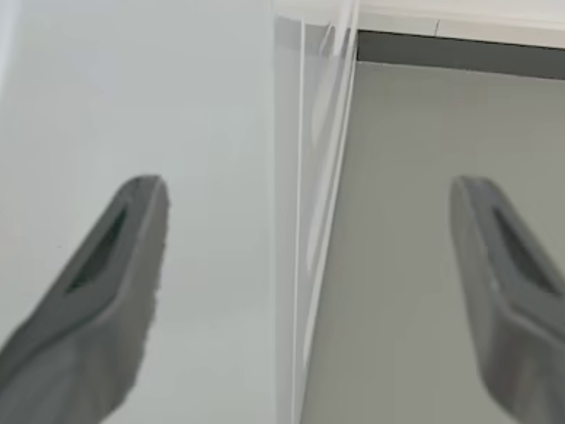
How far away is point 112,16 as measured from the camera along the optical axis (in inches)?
7.82

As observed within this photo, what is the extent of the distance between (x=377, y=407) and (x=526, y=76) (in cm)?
48.7

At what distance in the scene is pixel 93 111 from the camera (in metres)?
0.23

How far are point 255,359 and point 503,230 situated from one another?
22.8 centimetres

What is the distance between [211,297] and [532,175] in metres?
0.54

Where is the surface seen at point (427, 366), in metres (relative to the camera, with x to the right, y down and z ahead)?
(0.116, 0.123, 0.583)

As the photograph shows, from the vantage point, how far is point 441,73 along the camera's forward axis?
2.844ft

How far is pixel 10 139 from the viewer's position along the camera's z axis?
0.788ft

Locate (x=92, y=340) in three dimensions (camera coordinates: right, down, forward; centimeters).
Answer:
(-2.2, 1.4, 8.3)

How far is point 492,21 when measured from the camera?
32.02 inches

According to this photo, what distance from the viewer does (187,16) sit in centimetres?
19.5

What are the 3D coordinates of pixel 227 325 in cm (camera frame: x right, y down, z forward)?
(-2.3, 4.6, 29.8)

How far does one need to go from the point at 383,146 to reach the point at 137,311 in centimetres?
69.7

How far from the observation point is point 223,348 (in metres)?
0.31

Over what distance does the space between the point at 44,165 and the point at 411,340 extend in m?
0.42

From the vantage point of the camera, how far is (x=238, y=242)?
0.26 m

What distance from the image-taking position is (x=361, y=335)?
60.5 cm
